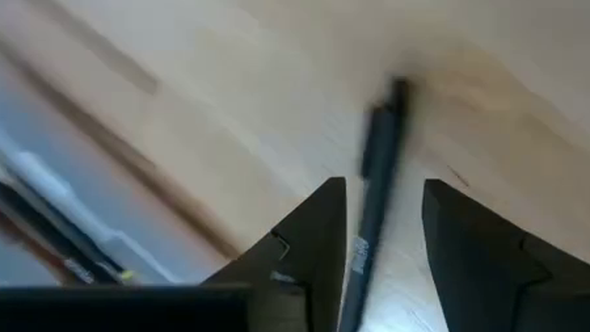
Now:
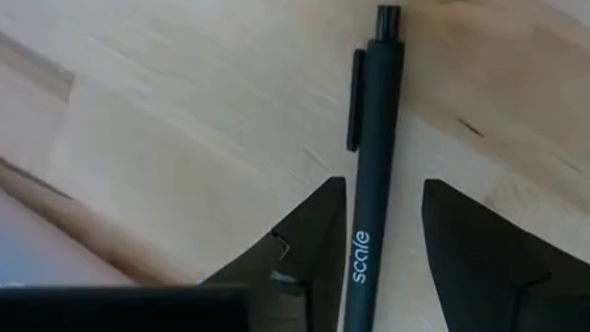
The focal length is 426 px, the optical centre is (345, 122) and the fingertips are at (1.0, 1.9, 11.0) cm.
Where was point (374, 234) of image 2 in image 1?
[372, 241]
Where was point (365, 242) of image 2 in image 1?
[364, 247]
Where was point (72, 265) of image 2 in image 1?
[151, 214]
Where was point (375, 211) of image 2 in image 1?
[374, 226]
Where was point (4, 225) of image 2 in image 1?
[106, 179]
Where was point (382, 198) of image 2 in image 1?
[381, 218]
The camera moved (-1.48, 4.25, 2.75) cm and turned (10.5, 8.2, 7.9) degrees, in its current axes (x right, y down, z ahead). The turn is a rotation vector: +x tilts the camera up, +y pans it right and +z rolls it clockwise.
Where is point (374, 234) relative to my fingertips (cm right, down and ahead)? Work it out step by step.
In image 1: (372, 241)
Lens distortion: small
Without the rotation = (372, 241) rotated by (-10.5, -8.2, -7.9) degrees = (334, 329)
Disparity in y = 329 − 234 = 95 px
Pixels from centre = 329 − 122 = 207 px
Depth = (focal length × move down − pixels from centre × move ahead) / disparity = (426 × 4.25 − 207 × 2.75) / 95 = (1810.5 − 569.25) / 95 = 1241.25 / 95 = 13.1 cm
Right of the camera = (x − centre x) × depth / focal length = (374 − 345) × 13.1 / 426 = 0.9 cm
Down from the camera = (y − centre y) × depth / focal length = (234 − 122) × 13.1 / 426 = 3.4 cm
From the fingertips = (right, down, depth) − fingertips = (0.9, 3.4, 13.1) − (1.0, 1.9, 11.0) = (-0.1, 1.5, 2.1) cm
Is that point where the fingertips would close? no
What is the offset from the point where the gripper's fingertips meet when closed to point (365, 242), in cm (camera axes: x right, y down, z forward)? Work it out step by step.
In image 1: (364, 247)
Lens distortion: small
Without the rotation = (364, 247) rotated by (-10.5, -8.2, -7.9) degrees = (326, 338)
Disparity in y = 338 − 242 = 96 px
Pixels from centre = 338 − 122 = 216 px
Depth = (focal length × move down − pixels from centre × move ahead) / disparity = (426 × 4.25 − 216 × 2.75) / 96 = (1810.5 − 594) / 96 = 1216.5 / 96 = 12.7 cm
Right of the camera = (x − centre x) × depth / focal length = (365 − 345) × 12.7 / 426 = 0.6 cm
Down from the camera = (y − centre y) × depth / focal length = (242 − 122) × 12.7 / 426 = 3.6 cm
From the fingertips = (right, down, depth) − fingertips = (0.6, 3.6, 12.7) − (1.0, 1.9, 11.0) = (-0.4, 1.7, 1.7) cm
Is that point where the fingertips would close? no
